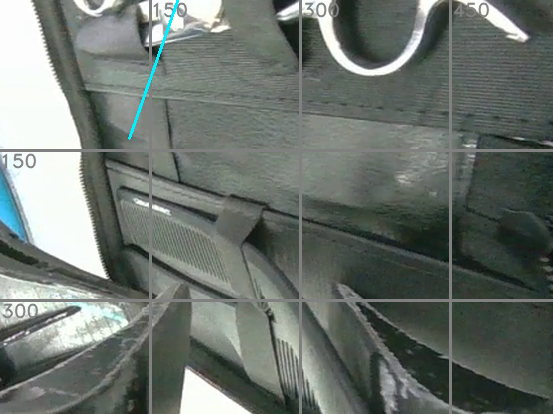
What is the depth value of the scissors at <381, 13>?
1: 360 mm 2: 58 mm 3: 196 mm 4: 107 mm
4
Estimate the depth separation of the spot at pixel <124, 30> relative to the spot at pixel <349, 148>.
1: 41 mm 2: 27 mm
1
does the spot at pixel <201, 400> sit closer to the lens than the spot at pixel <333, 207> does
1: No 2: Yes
1
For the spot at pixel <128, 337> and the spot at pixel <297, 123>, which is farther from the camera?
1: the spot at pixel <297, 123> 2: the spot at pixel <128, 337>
1
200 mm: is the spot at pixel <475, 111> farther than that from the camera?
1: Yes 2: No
2
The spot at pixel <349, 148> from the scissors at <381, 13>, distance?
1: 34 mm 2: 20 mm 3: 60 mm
1
